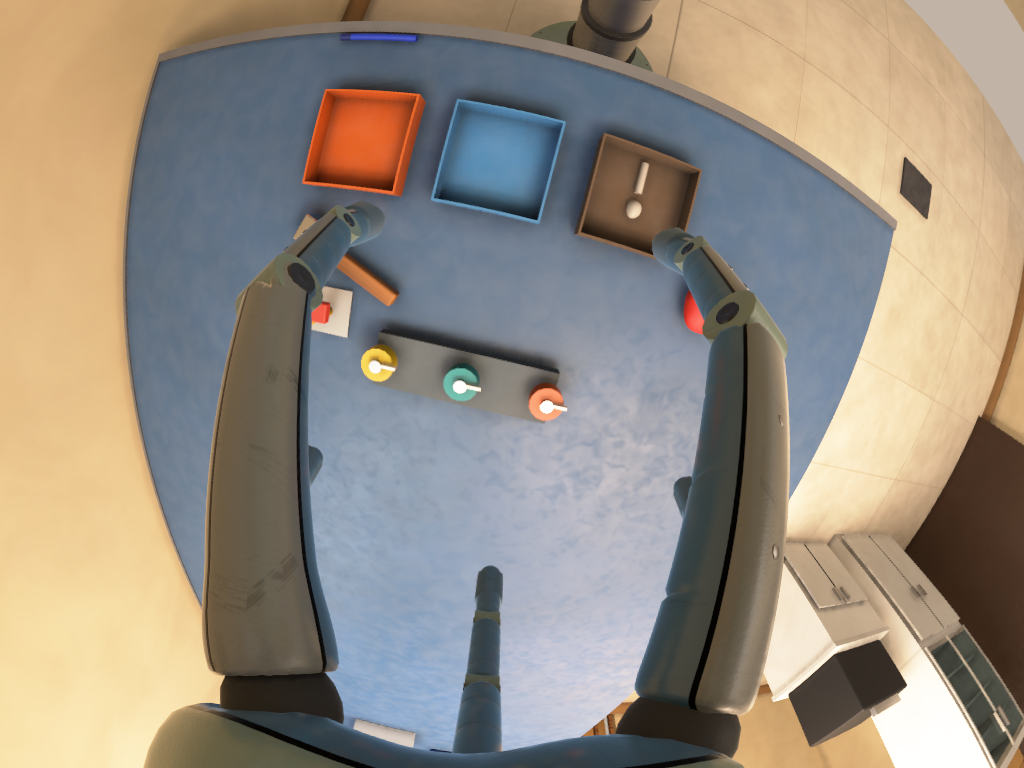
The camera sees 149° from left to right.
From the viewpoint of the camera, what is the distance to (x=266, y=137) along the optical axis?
437 mm

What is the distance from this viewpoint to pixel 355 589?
762 millimetres

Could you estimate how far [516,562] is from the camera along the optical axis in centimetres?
71.1

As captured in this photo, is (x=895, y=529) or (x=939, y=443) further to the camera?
(x=895, y=529)

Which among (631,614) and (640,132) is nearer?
(640,132)

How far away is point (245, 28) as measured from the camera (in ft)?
1.78

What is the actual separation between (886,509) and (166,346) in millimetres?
3683

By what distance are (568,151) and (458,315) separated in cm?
27.3

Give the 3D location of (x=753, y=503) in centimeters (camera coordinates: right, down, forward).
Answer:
(3.0, 1.5, 4.1)

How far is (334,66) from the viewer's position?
40.2 cm

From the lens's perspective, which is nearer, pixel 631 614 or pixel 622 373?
pixel 622 373

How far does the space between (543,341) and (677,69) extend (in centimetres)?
132.2

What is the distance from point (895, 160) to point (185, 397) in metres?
2.80

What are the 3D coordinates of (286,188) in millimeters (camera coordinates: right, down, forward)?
(-335, -290, 470)

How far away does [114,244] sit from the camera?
18.88 inches

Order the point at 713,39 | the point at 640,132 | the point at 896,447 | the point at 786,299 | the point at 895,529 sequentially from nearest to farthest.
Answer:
the point at 640,132, the point at 786,299, the point at 713,39, the point at 896,447, the point at 895,529

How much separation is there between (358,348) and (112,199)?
663 millimetres

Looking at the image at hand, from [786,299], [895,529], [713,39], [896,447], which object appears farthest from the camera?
[895,529]

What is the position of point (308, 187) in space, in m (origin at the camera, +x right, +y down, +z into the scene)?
(-0.295, -0.285, 0.471)

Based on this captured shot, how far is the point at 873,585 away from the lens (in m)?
1.38

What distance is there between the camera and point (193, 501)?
0.70m

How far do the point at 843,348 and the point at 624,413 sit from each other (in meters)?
0.45

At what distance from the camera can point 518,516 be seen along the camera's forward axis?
66.7 centimetres
